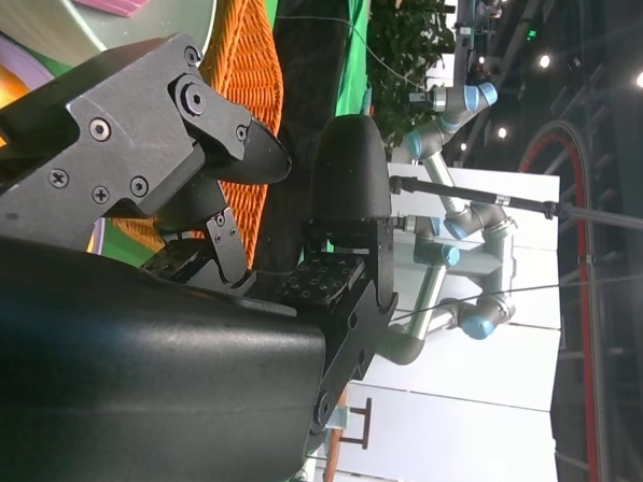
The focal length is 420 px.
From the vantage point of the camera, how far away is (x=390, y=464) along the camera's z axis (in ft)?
5.99

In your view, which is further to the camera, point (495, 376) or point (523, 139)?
point (523, 139)

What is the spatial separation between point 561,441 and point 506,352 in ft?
10.30

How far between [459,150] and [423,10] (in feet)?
6.03

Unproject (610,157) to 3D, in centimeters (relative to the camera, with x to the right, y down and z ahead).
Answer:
(259.3, -75.0, 366.6)

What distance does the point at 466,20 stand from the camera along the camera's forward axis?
4.79 metres

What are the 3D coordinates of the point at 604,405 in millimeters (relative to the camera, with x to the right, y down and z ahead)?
(2447, 1421, 3563)

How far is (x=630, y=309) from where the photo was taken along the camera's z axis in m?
3.33

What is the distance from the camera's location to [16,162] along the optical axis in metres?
0.10

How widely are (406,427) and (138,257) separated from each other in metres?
1.78

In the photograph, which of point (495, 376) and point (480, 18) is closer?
point (495, 376)

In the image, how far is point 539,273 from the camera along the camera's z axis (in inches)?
76.32

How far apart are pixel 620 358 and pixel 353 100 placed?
11.847 ft

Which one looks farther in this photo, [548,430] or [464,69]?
[464,69]

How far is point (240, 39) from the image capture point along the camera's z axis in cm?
44.3

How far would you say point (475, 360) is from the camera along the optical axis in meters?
1.94

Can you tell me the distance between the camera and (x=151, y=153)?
11.0 cm

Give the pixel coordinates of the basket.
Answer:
(245, 41)
